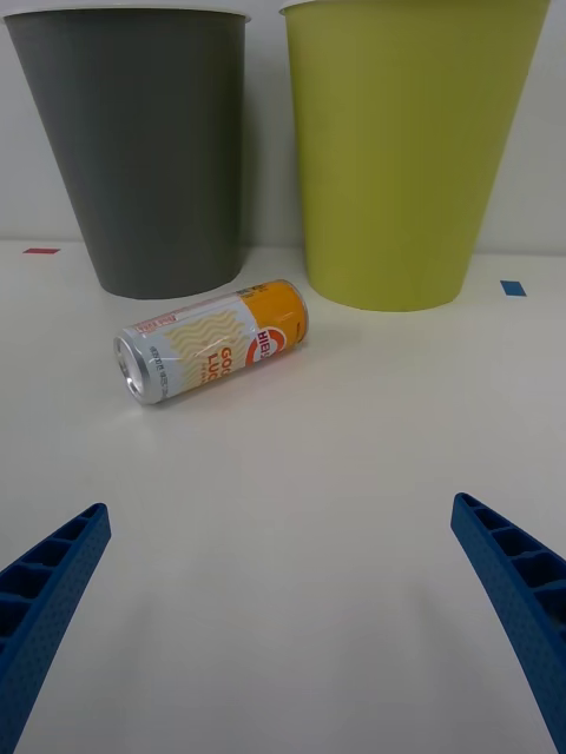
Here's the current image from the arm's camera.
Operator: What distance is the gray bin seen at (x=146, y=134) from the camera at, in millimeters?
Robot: ~361 mm.
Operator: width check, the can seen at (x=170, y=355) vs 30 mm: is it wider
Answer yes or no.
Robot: Yes.
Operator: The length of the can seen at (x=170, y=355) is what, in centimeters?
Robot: ~13.6 cm.
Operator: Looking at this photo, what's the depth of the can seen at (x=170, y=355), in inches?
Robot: ~11.5 in.
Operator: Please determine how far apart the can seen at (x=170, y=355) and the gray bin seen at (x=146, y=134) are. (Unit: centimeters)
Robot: ~19.4 cm.
